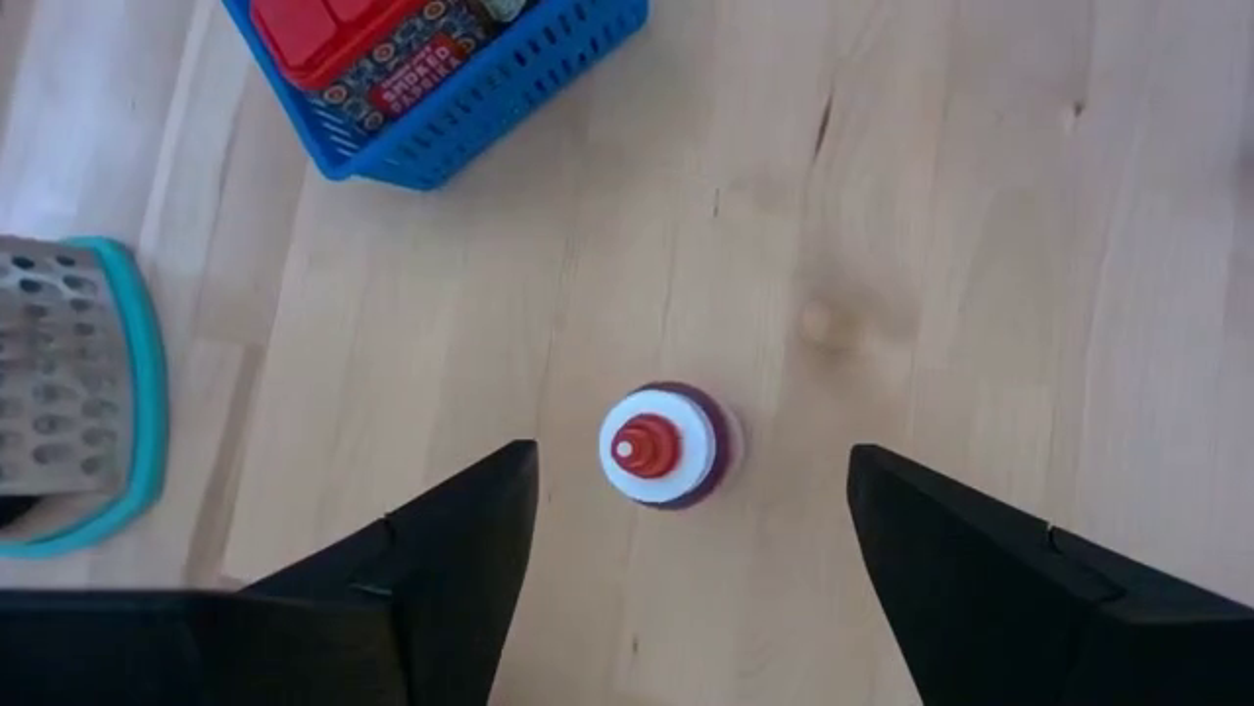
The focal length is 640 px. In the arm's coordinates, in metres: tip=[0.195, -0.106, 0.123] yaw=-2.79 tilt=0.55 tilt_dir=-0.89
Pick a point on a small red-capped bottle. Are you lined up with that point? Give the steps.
Small red-capped bottle: pixel (673, 440)
Where the gripper would land: (712, 470)
Offset right in the picture ≈ -0.009 m
Offset up in the picture ≈ 0.007 m
Picture right, in the arm's axes = (cos(yaw), sin(yaw)) = (cos(-2.79), sin(-2.79)) = (-0.939, -0.344)
Picture up, in the arm's axes = (-sin(yaw), cos(yaw)) = (0.344, -0.939)
Move = offset right * picture right + offset up * picture up = -0.009 * (-0.939, -0.344) + 0.007 * (0.344, -0.939) = (0.011, -0.003) m
Goal = tip + move = (0.195, -0.106) + (0.011, -0.003) = (0.206, -0.109) m
Distance to move = sqrt(0.011^2 + (-0.003)^2) = 0.011 m
Lined up (within 0.02 m)? 0.011 < 0.02, so yes
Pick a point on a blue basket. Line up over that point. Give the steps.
Blue basket: pixel (569, 30)
Where the gripper would land: (712, 470)
Offset right in the picture ≈ -0.055 m
Offset up in the picture ≈ 0.165 m
Picture right, in the arm's axes = (cos(yaw), sin(yaw)) = (cos(-2.79), sin(-2.79)) = (-0.939, -0.344)
Picture up, in the arm's axes = (-sin(yaw), cos(yaw)) = (0.344, -0.939)
Move = offset right * picture right + offset up * picture up = -0.055 * (-0.939, -0.344) + 0.165 * (0.344, -0.939) = (0.108, -0.136) m
Goal = tip + move = (0.195, -0.106) + (0.108, -0.136) = (0.303, -0.242) m
Distance to move = sqrt(0.108^2 + (-0.136)^2) = 0.174 m
Lined up to begin with (within 0.02 m)? 0.174 >= 0.02, so no
